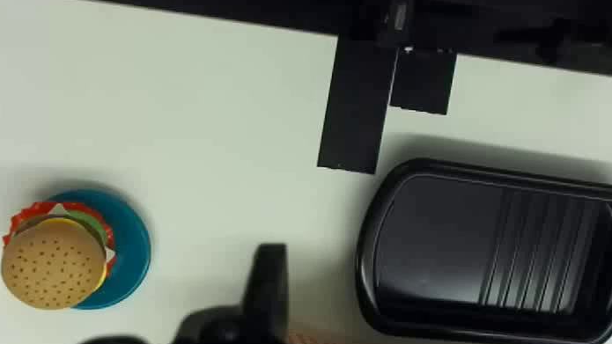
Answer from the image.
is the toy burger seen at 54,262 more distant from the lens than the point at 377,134 no
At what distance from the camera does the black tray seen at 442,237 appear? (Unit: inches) It's 21.9 inches away.
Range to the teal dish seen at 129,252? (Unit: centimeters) Estimated at 52.2 centimeters.
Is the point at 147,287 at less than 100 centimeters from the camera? yes
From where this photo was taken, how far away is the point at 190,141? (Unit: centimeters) It's 52.0 centimeters away.
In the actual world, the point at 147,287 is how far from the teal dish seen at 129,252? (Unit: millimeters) Somewhere around 38 millimeters.
